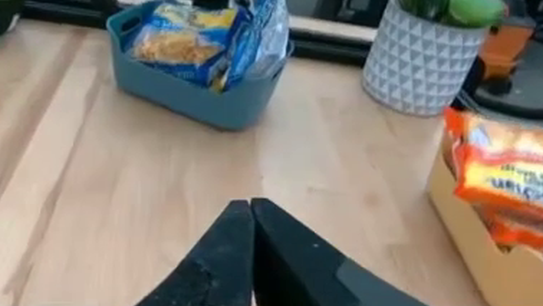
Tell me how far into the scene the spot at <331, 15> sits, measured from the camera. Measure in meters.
3.036 meters
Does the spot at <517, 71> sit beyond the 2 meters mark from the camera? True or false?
true
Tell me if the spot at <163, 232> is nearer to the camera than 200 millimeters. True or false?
false
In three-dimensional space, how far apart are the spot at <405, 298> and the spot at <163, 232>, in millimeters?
336 millimeters
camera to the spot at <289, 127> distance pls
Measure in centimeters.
55.9 centimeters
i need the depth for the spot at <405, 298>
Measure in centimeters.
6.6 centimeters
